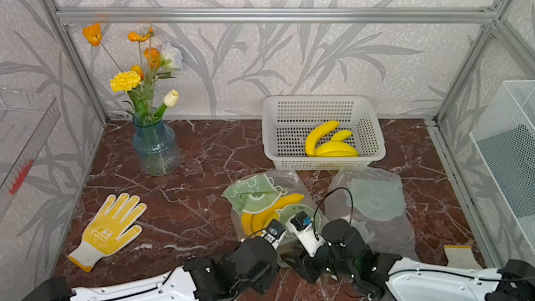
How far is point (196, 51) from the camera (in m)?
1.07
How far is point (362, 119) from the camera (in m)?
1.16
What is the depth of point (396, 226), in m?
0.97
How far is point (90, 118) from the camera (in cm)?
120.3
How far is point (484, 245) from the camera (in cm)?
96.8
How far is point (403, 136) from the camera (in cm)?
118.9
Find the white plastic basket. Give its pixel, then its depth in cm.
(289, 119), 120.0 cm
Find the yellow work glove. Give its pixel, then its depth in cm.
(112, 228), 95.9 cm
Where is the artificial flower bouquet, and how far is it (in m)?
(146, 103), 0.974 m
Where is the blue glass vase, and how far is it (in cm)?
(157, 148), 100.3 cm
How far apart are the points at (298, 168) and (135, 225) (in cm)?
49.0
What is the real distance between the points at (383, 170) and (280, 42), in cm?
47.8
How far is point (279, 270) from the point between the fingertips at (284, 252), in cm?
13.6
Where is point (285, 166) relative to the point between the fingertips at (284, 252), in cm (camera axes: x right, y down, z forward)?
1.7, -19.8, 17.9
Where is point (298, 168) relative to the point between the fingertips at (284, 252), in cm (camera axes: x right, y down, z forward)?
5.6, -19.1, 20.5
